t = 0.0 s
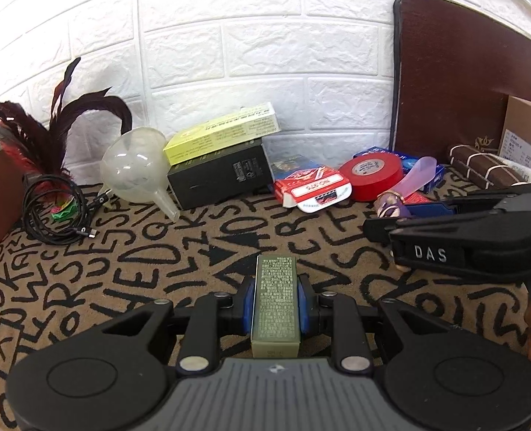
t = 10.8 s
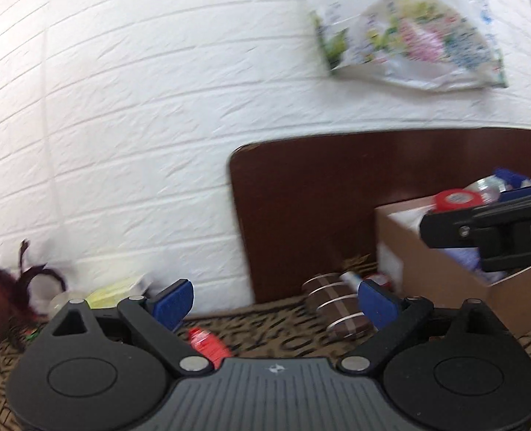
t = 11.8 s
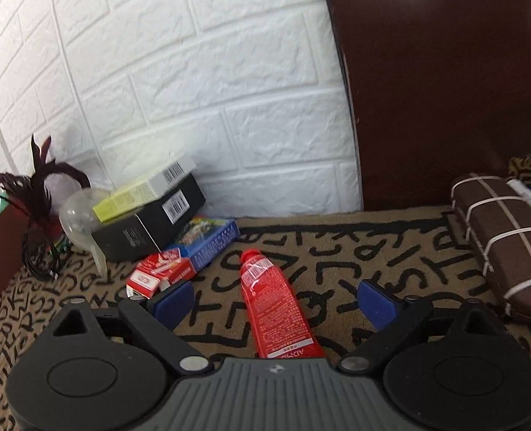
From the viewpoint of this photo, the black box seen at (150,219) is 239 mm away.
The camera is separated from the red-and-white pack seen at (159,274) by 207 mm.
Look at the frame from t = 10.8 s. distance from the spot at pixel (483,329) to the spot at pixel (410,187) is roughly 364 mm
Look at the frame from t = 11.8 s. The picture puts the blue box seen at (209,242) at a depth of 236 mm.
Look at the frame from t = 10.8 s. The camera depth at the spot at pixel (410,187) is 384 mm.
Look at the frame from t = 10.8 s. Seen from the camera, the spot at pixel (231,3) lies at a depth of 304 mm.
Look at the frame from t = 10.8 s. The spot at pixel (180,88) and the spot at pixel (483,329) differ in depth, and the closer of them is the spot at pixel (483,329).
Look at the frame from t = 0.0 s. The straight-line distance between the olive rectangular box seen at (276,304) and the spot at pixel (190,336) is 46 mm.
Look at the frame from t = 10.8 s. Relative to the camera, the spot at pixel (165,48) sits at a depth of 307 mm.
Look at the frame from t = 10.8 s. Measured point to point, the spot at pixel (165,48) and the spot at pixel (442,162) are 456 mm apart.
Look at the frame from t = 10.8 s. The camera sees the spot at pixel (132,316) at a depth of 78 mm.
